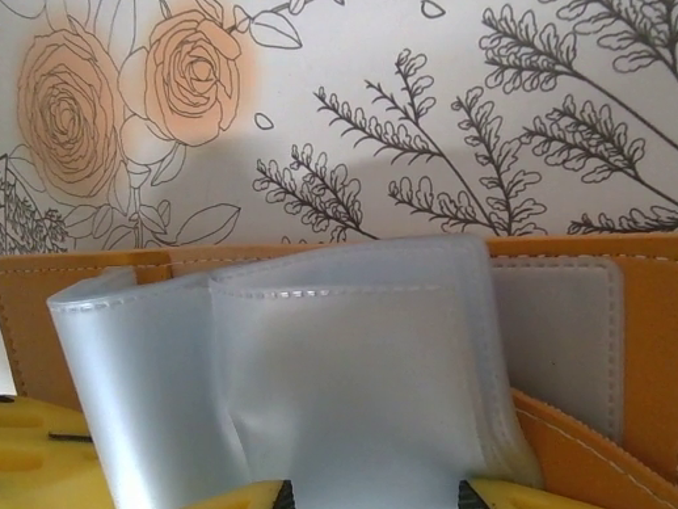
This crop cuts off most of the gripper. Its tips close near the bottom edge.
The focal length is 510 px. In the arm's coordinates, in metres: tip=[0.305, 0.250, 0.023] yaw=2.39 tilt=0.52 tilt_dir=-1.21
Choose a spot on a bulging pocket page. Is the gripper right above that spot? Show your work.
Bulging pocket page: pixel (345, 373)
Where the gripper would land: (381, 501)
Gap right in the image ≈ -0.004 m
Gap up in the image ≈ 0.025 m
Image right, in the arm's axes = (cos(yaw), sin(yaw)) = (cos(2.39), sin(2.39)) = (-0.731, 0.683)
Image up, in the arm's axes = (-sin(yaw), cos(yaw)) = (-0.683, -0.731)
Move = gap right × image right + gap up × image up = -0.004 × (-0.731, 0.683) + 0.025 × (-0.683, -0.731) = (-0.014, -0.021) m
New position = tip + move = (0.305, 0.250) + (-0.014, -0.021) = (0.291, 0.229) m
Length of the move = √((-0.014)² + (-0.021)²) = 0.025 m
Lined up (within 0.02 m)? 0.025 ≥ 0.02, so no
